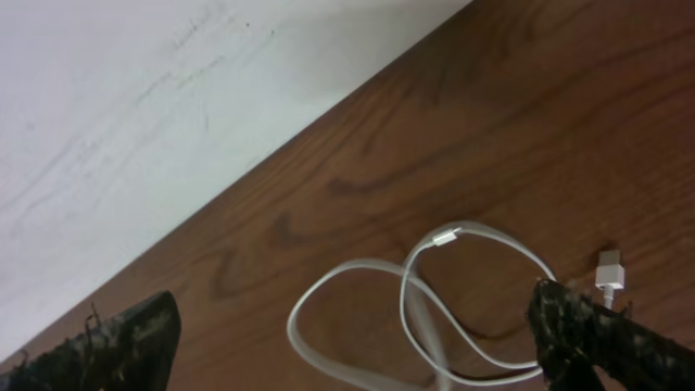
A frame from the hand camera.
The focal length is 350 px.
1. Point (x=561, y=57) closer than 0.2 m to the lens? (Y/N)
N.
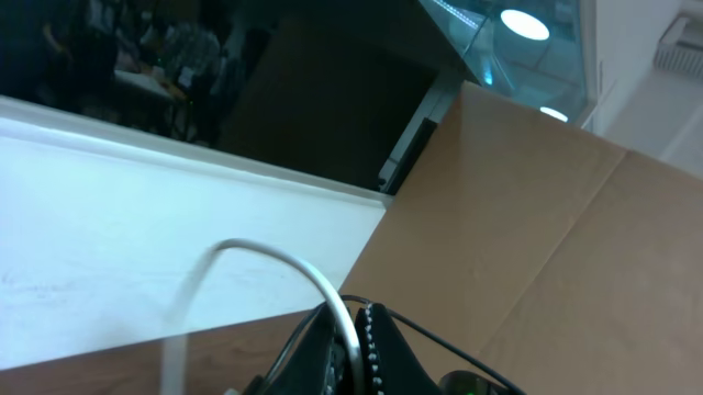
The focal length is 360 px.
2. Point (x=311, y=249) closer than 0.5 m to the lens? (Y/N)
N.
